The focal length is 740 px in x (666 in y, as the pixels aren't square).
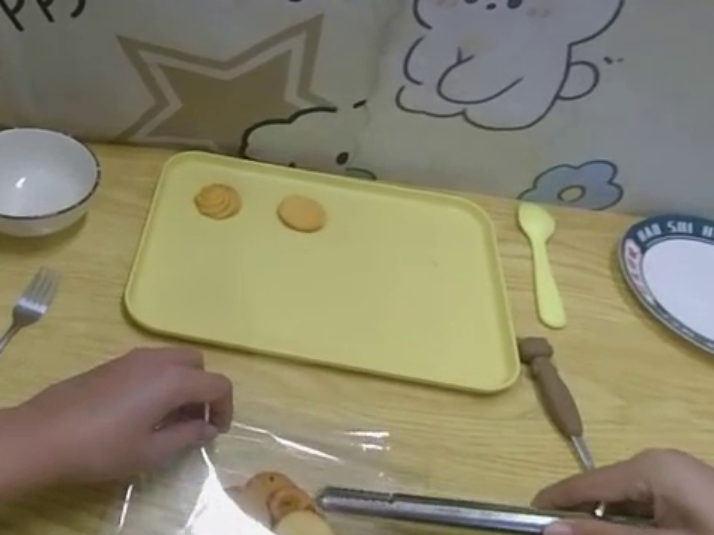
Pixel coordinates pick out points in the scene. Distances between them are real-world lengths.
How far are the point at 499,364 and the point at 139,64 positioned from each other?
1.277 feet

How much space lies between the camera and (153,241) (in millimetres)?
596

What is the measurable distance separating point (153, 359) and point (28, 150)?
0.820 ft

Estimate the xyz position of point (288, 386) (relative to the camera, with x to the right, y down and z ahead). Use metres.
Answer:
(-0.051, 0.095, 0.553)

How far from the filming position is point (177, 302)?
22.25 inches

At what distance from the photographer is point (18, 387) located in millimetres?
484

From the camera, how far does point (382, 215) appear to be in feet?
2.264

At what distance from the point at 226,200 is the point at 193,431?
26.4 cm

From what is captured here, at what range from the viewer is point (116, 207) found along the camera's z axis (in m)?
0.608

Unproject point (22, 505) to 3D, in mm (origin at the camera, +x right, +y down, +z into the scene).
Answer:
(-202, 162, 438)

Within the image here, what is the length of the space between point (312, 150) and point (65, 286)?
0.274m

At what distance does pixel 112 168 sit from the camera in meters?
0.639

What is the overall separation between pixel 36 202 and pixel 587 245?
0.499m

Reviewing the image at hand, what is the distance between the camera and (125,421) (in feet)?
1.289

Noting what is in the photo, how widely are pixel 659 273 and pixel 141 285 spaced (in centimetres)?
45.8

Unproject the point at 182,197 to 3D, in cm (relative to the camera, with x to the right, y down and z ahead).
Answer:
(-15.1, -6.7, 63.6)

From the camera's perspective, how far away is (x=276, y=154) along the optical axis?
0.693m

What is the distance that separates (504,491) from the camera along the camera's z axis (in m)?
0.547
